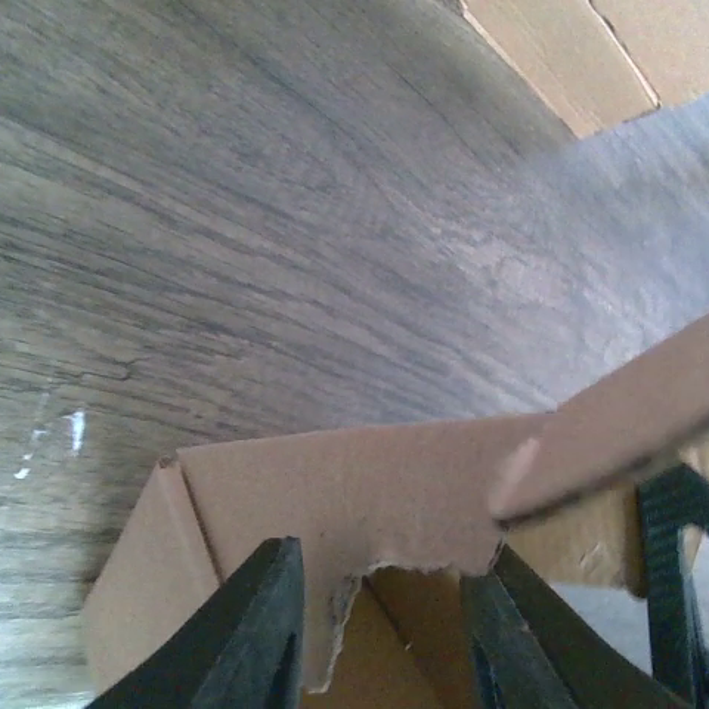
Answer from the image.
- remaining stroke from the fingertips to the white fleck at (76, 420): 0.070 m.
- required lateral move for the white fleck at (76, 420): Left.
